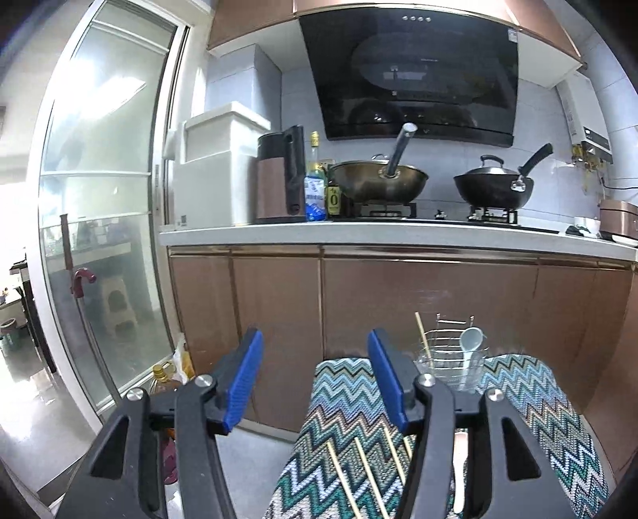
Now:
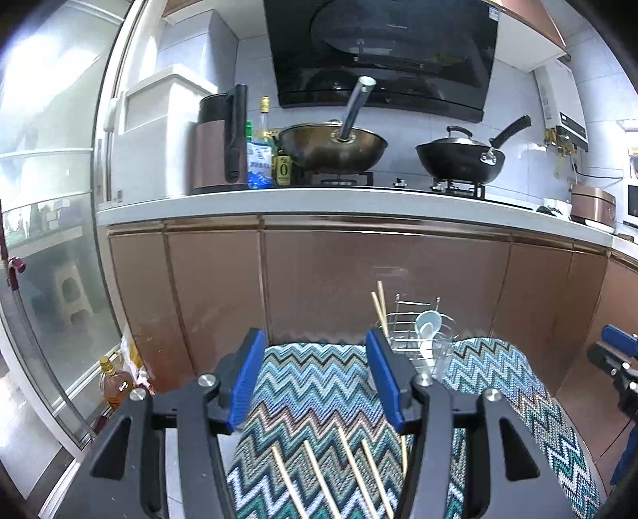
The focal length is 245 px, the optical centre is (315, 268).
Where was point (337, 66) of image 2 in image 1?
[376, 99]
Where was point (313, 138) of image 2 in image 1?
[362, 174]
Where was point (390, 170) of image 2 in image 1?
[431, 198]
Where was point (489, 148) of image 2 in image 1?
[518, 176]
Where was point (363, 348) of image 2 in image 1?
hidden
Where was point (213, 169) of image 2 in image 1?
[275, 201]
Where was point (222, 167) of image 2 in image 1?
[284, 200]
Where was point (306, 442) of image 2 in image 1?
[356, 439]
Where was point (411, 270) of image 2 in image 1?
[450, 293]
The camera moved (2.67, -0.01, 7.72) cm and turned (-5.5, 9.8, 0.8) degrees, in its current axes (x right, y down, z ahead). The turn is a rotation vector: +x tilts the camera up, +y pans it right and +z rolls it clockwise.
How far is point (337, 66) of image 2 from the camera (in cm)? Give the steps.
Same point in image 1: (376, 99)
Lens distortion: too large to triangulate
Depth ~ 69.4 cm
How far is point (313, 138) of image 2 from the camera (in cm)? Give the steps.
Same point in image 1: (362, 174)
Lens distortion: too large to triangulate
Depth ~ 57.6 cm
